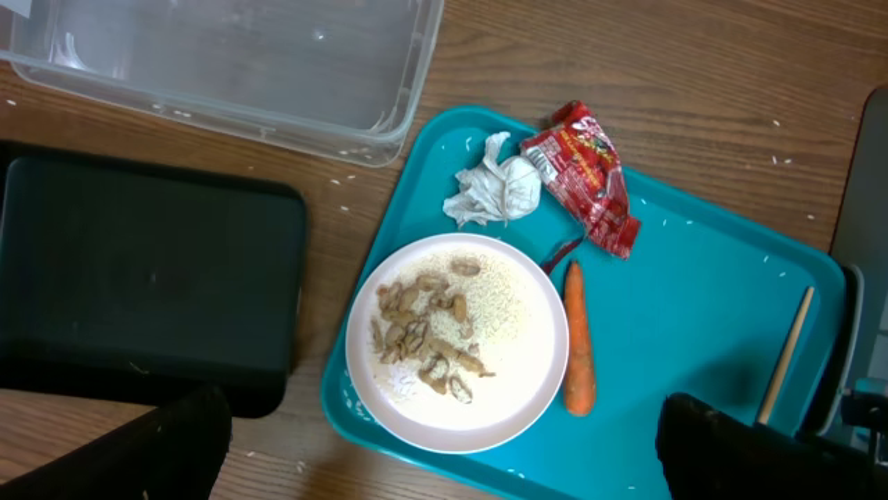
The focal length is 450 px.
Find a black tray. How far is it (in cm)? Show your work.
Position in the image: (153, 250)
Opposite edges: (128, 401), (157, 165)
Apparent span = √((157 - 128)² + (401 - 165)²) = 238 px
True span ≈ 19.7 cm
Depth = focal length · true span / apparent span = 450 · 19.7 / 238 = 37.2 cm
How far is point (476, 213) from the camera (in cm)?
36.9
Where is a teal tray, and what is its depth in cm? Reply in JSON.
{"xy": [691, 306], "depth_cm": 40.5}
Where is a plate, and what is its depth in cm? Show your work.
Position in the image: (436, 438)
Opposite edges: (347, 343), (566, 343)
Apparent span = 566 - 347 = 219 px
True span ≈ 18.4 cm
Depth = focal length · true span / apparent span = 450 · 18.4 / 219 = 37.8 cm
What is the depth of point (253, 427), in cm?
39.2
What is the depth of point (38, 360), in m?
0.37
